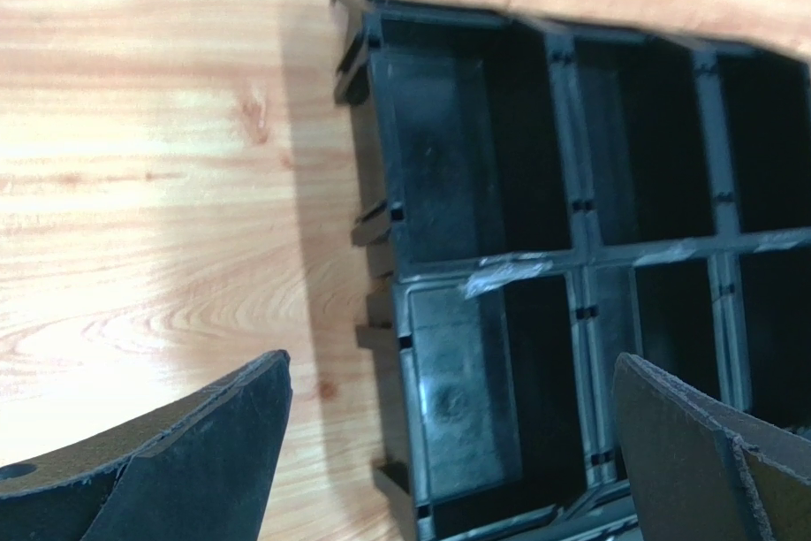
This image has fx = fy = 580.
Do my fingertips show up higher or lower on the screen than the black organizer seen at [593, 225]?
lower
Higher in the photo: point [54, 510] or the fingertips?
the fingertips
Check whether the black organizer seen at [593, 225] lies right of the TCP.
yes
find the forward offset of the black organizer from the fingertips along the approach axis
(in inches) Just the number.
6.7
